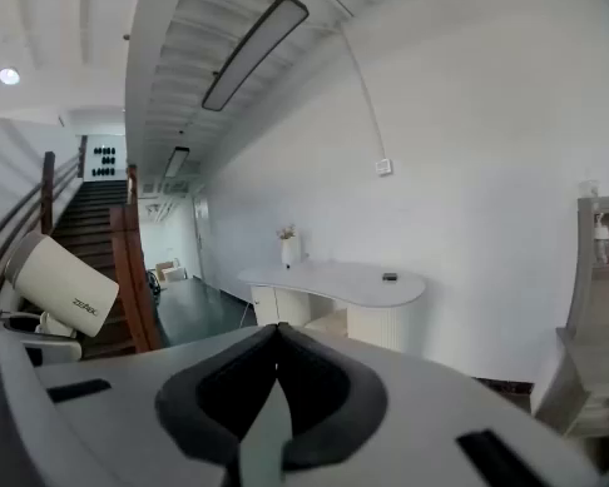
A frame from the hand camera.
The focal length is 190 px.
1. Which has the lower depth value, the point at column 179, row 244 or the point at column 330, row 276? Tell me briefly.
Should be the point at column 330, row 276.
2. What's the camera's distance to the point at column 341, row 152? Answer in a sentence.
I'd say 1.203 m.
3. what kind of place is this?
an indoor room with white walls and a staircase
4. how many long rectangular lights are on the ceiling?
there are two long rectangular lights.
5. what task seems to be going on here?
it's not clear, since the gripper doesn't seem to be holding anything.
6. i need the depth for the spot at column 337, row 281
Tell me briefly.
Maybe 0.949 m.
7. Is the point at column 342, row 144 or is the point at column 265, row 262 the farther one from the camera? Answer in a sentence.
That would be the point at column 265, row 262.
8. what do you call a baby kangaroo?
a joey
